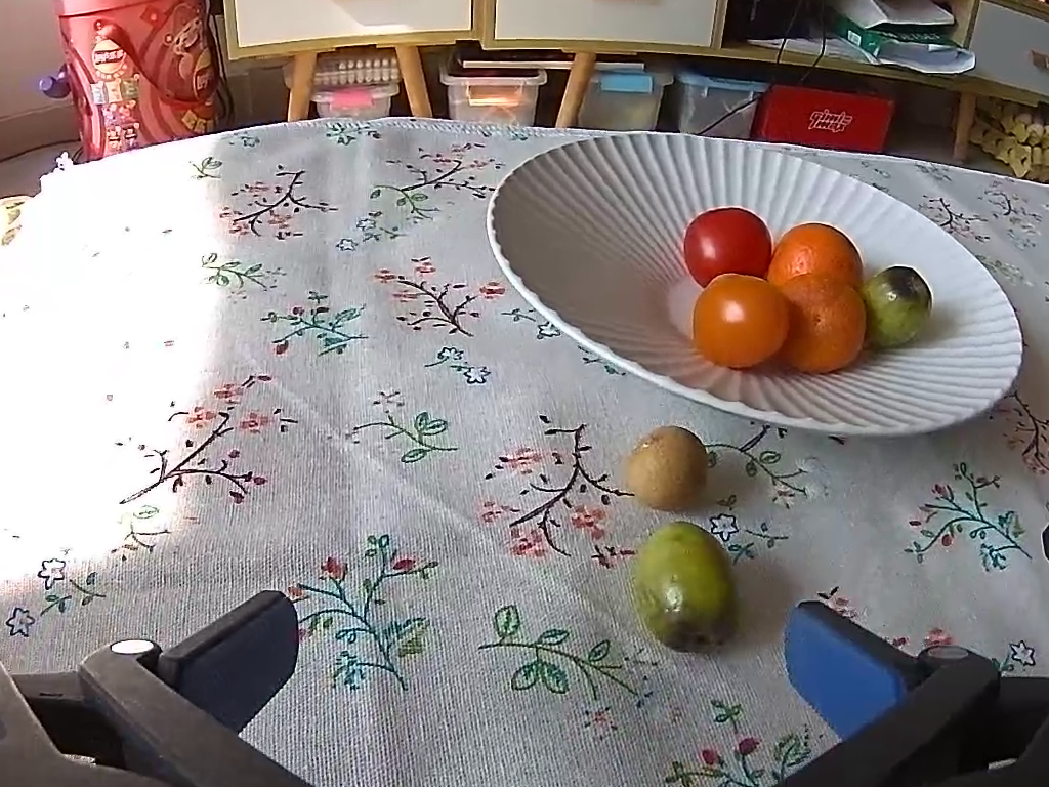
Stitching this image onto the left end of a panorama, would the red tomato seen at (x=727, y=237) sit nearer the stitch line than the far edge? Answer: yes
Should a rope on the floral cloth seen at (x=238, y=367) be pulled rightwards to centre it in the frame? Answer: yes
